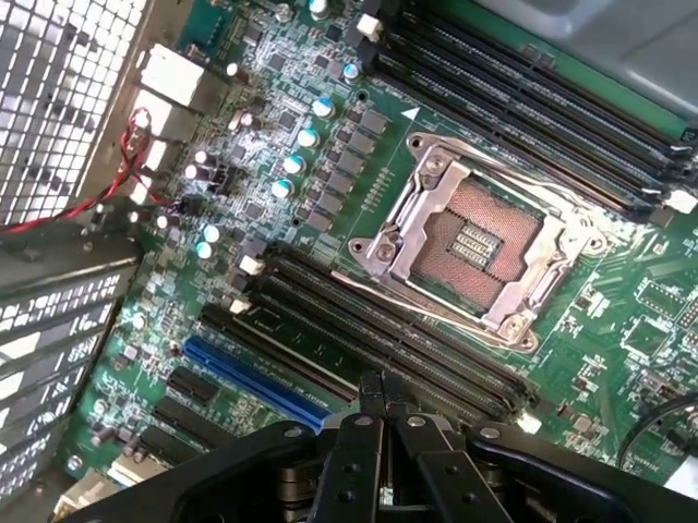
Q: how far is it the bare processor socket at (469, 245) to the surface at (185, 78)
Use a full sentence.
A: The direct distance between the bare processor socket at (469, 245) and the surface at (185, 78) works out to 14.3 centimetres.
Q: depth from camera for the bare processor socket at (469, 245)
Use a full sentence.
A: Looking through the camera, the bare processor socket at (469, 245) is about 20.0 centimetres away.
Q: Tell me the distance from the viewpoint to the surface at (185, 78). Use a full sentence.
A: The camera sees the surface at (185, 78) at a depth of 17.6 centimetres.
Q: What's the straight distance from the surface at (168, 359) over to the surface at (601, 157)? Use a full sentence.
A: Taking depth into account, the surface at (168, 359) and the surface at (601, 157) are 23.2 centimetres apart.
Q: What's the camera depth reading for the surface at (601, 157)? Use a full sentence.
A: The picture puts the surface at (601, 157) at a depth of 18.4 centimetres.
